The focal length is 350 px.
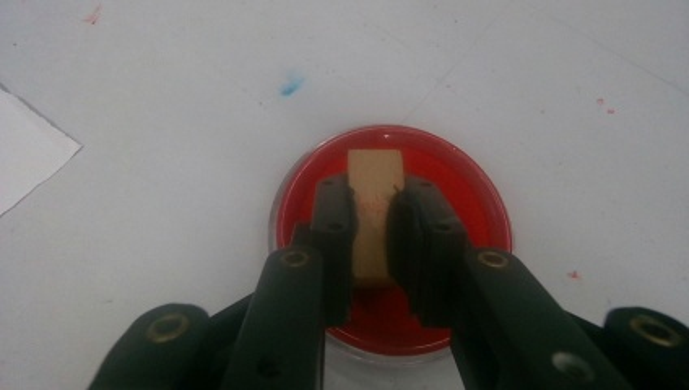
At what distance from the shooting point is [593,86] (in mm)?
159

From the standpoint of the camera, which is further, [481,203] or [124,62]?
[124,62]

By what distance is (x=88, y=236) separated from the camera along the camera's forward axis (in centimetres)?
12.1

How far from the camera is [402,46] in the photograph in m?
0.16

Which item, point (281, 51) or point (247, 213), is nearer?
point (247, 213)

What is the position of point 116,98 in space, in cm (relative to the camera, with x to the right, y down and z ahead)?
(-9.2, -4.0, 14.2)

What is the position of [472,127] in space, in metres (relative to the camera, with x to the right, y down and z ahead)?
(0.054, -0.029, 0.147)

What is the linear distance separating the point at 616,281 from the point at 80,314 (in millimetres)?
184

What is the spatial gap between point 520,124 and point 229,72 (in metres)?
0.13

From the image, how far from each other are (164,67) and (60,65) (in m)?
0.04

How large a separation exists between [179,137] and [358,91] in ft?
0.24

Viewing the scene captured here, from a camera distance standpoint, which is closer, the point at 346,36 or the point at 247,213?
the point at 247,213

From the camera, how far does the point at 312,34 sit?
6.31 inches

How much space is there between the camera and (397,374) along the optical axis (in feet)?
0.36

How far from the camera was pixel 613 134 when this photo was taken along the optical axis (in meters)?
0.15

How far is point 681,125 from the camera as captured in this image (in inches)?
6.07

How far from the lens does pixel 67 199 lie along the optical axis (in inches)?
4.93

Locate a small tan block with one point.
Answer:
(374,208)
